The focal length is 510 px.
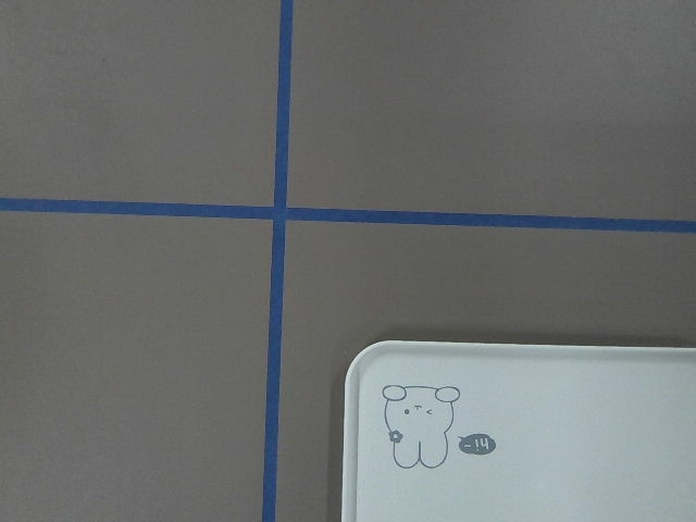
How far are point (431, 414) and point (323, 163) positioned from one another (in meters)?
0.21

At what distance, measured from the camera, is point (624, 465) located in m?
0.39

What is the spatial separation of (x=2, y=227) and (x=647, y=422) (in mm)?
527

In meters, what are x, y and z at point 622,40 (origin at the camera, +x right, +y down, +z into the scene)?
(0.224, -0.182, 0.411)

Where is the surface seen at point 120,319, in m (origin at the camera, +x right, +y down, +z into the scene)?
(-0.178, 0.043, 0.394)

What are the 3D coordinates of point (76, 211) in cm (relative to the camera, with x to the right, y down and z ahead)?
(-21.3, -4.1, 39.6)

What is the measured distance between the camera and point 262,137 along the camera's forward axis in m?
0.40

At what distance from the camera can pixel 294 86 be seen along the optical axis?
0.41 m

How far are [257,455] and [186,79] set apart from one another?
11.83 inches

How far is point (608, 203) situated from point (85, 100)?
1.395ft

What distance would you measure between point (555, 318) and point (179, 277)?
0.30m

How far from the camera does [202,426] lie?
15.37 inches

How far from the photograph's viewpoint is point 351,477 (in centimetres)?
38.6

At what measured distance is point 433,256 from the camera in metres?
0.40

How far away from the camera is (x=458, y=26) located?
1.344 ft

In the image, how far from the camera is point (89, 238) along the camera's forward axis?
0.40 metres

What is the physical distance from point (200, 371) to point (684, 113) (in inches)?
17.30

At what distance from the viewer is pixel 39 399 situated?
1.278ft
